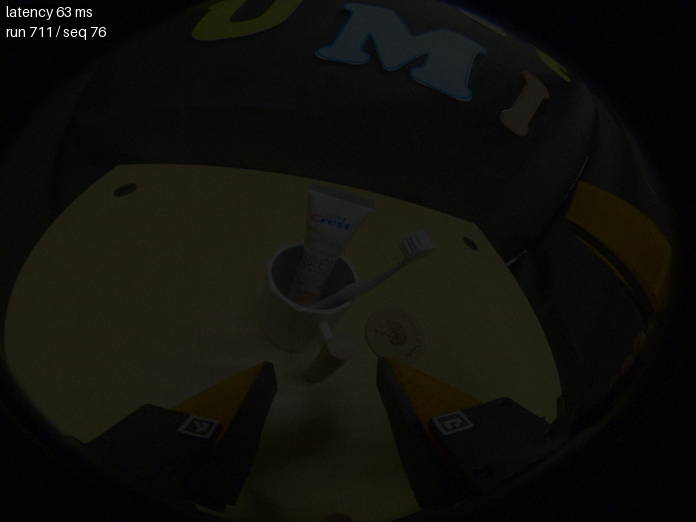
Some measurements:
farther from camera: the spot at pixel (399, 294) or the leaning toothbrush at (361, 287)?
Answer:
The spot at pixel (399, 294).
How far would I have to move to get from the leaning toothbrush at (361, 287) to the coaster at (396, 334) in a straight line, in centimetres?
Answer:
16.4 cm.
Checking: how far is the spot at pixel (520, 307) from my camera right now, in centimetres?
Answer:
45.8 cm.
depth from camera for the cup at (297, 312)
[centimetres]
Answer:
15.5 cm.
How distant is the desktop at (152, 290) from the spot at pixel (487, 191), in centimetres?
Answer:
82.9 cm.
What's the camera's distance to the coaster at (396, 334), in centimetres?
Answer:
27.9 cm.
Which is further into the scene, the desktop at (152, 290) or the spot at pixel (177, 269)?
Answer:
The spot at pixel (177, 269).
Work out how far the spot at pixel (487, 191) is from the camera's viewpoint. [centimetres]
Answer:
60.1 cm.
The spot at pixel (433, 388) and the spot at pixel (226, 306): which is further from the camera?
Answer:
The spot at pixel (226, 306).
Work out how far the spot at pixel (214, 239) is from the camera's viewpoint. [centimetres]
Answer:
29.0 cm.
